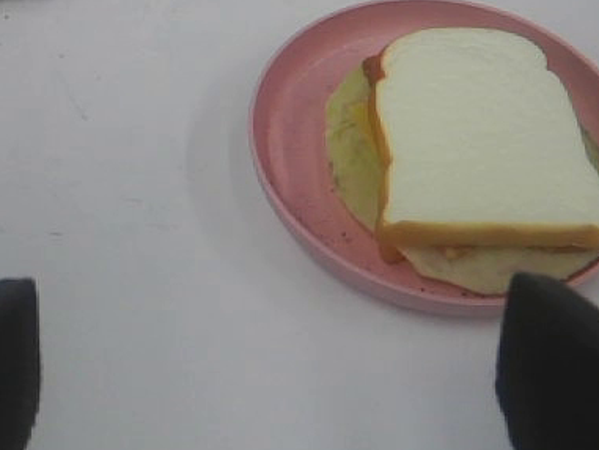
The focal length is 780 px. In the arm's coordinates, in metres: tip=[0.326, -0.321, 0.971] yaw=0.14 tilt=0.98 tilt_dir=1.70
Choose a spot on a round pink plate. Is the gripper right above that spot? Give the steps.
Round pink plate: at (294, 120)
Spot straight below the gripper: below the image
Offset right in the image ≈ 0.024 m
Offset up in the image ≈ 0.215 m
Image right, in the arm's axes = (cos(yaw), sin(yaw)) = (cos(0.14), sin(0.14)) = (0.990, 0.140)
Image up, in the arm's axes = (-sin(yaw), cos(yaw)) = (-0.140, 0.990)
Move = offset right × image right + offset up × image up = 0.024 × (0.990, 0.140) + 0.215 × (-0.140, 0.990) = (-0.006, 0.216) m
Target = tip + move = (0.326, -0.321) + (-0.006, 0.216) = (0.320, -0.105) m
Length of the move = √((-0.006)² + 0.216²) = 0.216 m
Lined up (within 0.02 m)? 0.216 ≥ 0.02, so no
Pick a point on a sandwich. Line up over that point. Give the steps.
Sandwich: at (486, 143)
Spot straight below the gripper: below the image
Offset right in the image ≈ 0.114 m
Offset up in the image ≈ 0.168 m
Image right, in the arm's axes = (cos(yaw), sin(yaw)) = (cos(0.14), sin(0.14)) = (0.990, 0.140)
Image up, in the arm's axes = (-sin(yaw), cos(yaw)) = (-0.140, 0.990)
Move = offset right × image right + offset up × image up = 0.114 × (0.990, 0.140) + 0.168 × (-0.140, 0.990) = (0.089, 0.182) m
Target = tip + move = (0.326, -0.321) + (0.089, 0.182) = (0.415, -0.139) m
Length of the move = √(0.089² + 0.182²) = 0.203 m
Lined up already (within 0.02 m)? 0.203 ≥ 0.02, so no
